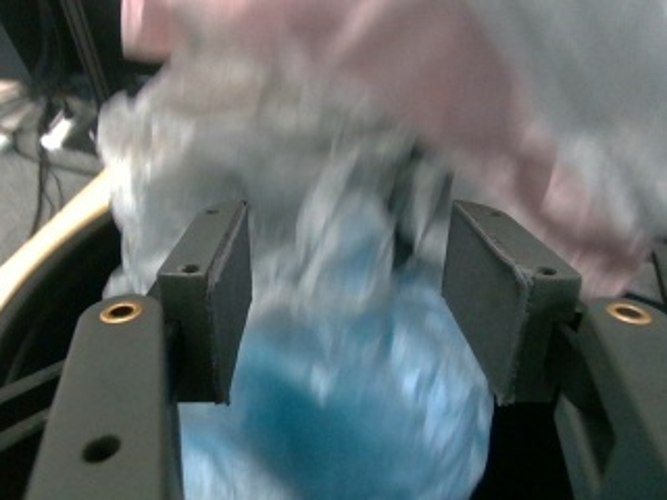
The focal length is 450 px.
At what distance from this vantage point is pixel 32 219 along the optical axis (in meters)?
1.400

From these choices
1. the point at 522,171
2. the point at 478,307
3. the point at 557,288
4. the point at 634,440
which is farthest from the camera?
the point at 522,171

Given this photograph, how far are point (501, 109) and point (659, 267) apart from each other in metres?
1.618

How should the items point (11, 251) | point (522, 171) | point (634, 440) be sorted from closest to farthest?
1. point (634, 440)
2. point (522, 171)
3. point (11, 251)

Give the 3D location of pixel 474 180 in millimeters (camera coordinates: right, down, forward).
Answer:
(49, -25, 160)

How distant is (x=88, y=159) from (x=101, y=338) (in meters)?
1.792

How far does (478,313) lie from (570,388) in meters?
0.025

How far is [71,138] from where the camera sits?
5.389 ft

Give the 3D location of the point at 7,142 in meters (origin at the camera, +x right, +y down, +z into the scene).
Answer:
(-1.197, -0.394, 1.618)

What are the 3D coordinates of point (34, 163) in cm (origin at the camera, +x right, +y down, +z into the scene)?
(-106.8, -30.9, 157.8)

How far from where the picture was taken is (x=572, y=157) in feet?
0.506

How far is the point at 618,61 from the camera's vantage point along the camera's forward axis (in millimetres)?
148

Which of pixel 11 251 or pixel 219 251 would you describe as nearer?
pixel 219 251

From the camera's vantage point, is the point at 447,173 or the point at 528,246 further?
the point at 447,173

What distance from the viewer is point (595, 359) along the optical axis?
0.069 m

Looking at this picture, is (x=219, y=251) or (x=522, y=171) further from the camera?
(x=522, y=171)

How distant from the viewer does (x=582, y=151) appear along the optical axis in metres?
0.154

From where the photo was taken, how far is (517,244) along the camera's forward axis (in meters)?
0.091

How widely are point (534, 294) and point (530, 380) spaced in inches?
0.70

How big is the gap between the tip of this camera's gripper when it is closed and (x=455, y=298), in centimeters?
3.5

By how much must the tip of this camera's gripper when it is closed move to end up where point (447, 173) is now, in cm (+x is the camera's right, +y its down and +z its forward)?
(3.8, -2.2, 5.3)

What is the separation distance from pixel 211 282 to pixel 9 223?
1635 millimetres

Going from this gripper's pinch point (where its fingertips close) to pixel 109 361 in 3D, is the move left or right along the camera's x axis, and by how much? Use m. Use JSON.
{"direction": "left", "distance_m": 0.034}

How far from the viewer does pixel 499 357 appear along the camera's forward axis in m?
0.089

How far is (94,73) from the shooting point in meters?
1.519

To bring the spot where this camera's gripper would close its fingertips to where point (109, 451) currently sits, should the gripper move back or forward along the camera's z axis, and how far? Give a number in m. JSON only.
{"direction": "back", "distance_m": 0.056}
